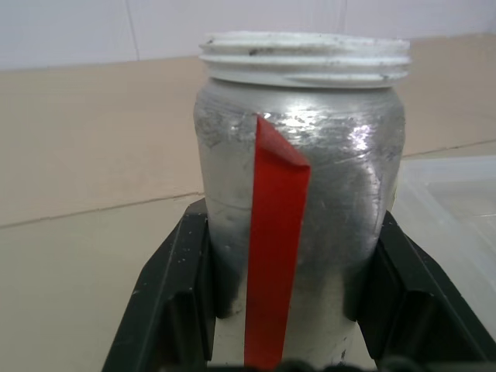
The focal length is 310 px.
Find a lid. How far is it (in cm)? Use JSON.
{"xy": [267, 58], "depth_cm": 5.4}
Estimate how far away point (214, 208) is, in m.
0.065
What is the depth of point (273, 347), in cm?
7.0
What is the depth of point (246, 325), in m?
0.068
